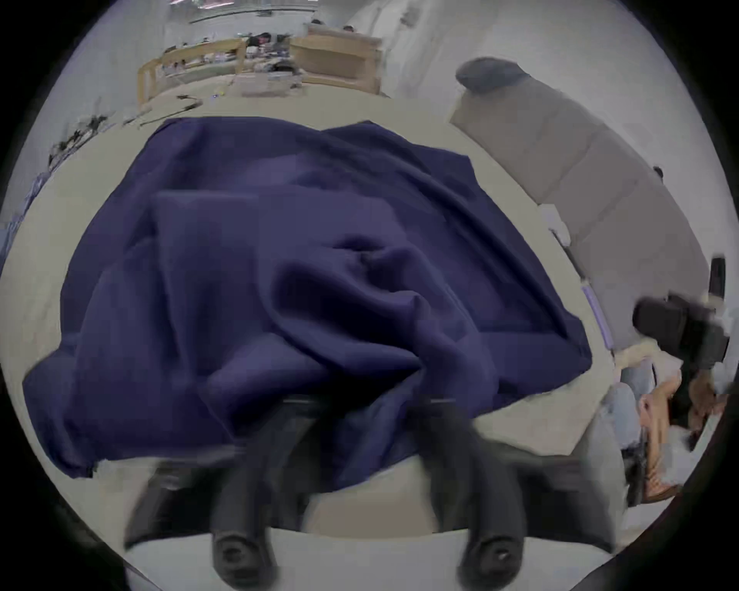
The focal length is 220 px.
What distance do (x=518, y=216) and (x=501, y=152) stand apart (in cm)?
51.4

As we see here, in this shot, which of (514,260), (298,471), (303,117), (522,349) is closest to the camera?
(298,471)

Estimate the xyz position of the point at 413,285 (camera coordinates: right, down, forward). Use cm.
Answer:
(2.6, -0.6, 12.5)

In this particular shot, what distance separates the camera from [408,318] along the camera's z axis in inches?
4.32

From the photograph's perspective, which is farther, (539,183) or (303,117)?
(539,183)

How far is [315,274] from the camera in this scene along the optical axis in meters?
0.100

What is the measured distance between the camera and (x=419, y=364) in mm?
106

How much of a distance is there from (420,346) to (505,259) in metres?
0.166

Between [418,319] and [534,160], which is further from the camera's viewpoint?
[534,160]

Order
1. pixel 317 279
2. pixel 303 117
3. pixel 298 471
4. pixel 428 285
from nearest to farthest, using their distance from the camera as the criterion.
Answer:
pixel 298 471, pixel 317 279, pixel 428 285, pixel 303 117

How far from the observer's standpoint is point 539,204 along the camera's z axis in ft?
1.385

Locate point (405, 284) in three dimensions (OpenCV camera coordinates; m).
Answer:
(0.021, -0.007, 0.124)

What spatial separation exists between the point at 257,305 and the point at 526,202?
52.2 cm

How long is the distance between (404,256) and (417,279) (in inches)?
0.61

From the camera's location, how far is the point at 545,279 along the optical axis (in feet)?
0.729

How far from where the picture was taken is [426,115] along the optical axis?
0.531 meters

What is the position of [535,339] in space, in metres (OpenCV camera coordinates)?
(0.150, 0.040, 0.160)

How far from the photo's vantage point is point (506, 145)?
21.50 inches

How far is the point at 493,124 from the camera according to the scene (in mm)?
562

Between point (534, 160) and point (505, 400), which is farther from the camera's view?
point (534, 160)

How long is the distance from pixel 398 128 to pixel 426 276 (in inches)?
15.06

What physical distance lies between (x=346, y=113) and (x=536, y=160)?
58.5cm

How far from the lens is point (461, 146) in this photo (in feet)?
1.373
